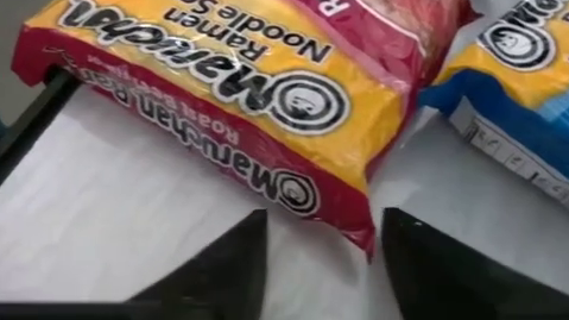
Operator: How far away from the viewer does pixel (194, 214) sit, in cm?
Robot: Pixel (194, 214) sits about 11.5 centimeters away.
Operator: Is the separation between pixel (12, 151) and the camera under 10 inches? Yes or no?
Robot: yes
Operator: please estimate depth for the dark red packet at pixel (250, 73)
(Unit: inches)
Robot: Its depth is about 4.1 inches.
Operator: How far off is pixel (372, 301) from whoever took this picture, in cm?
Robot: 10.1 centimeters.
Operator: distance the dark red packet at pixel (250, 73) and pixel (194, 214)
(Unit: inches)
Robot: My estimate is 1.8 inches.
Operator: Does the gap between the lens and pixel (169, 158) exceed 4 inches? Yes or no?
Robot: yes
